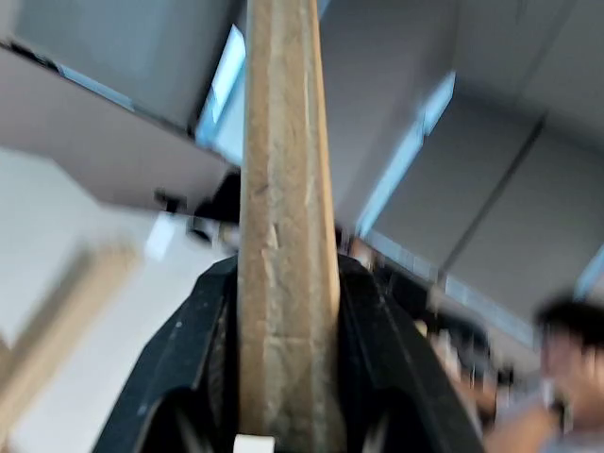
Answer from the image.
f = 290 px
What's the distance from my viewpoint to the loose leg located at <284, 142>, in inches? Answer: ~3 in
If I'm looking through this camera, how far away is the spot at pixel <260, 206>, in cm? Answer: ~7 cm
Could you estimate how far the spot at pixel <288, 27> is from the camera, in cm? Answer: ~9 cm
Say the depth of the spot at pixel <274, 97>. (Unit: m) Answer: ~0.08 m
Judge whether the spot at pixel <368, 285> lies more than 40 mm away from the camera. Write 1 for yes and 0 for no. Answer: 1
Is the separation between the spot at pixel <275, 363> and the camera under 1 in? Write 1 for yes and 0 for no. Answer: 0
